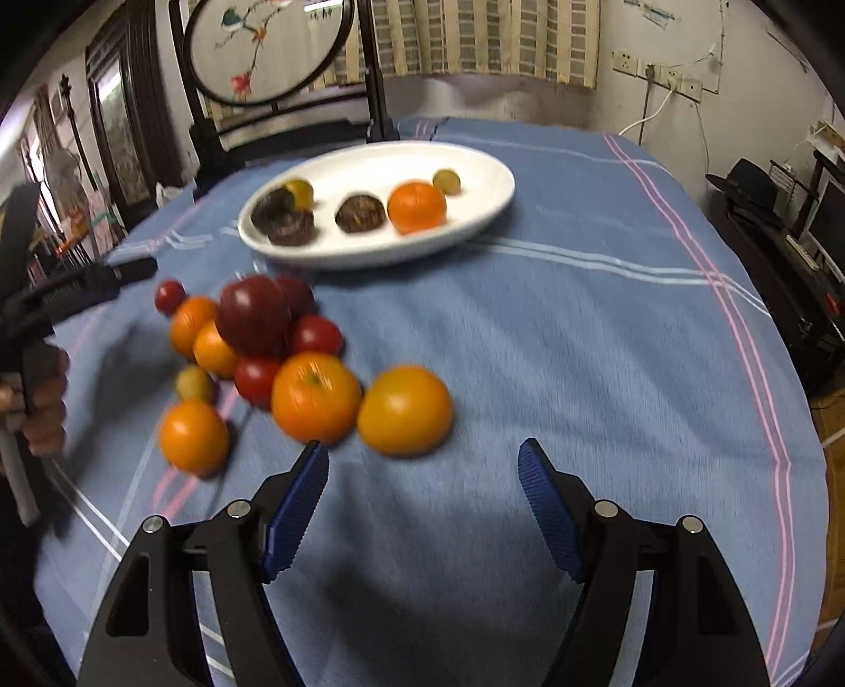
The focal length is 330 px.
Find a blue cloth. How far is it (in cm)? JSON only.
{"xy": [579, 327], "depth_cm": 17.9}
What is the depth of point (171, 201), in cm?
44.9
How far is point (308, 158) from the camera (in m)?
0.440
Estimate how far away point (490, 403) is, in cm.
15.4
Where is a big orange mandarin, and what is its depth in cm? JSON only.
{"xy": [315, 392], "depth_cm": 13.2}
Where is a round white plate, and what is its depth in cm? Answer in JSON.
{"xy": [374, 168], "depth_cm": 33.4}
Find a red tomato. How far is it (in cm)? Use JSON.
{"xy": [253, 373], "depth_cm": 14.7}
